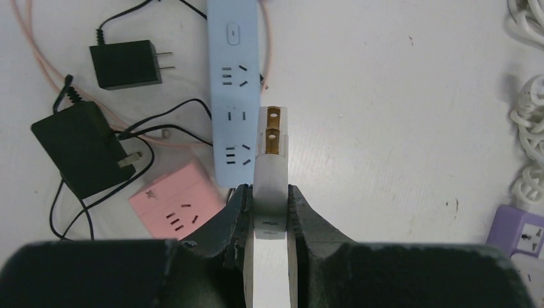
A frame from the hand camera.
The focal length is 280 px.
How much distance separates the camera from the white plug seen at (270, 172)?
12 centimetres
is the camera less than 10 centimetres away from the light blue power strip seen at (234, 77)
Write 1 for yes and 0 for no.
0
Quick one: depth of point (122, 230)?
27 centimetres
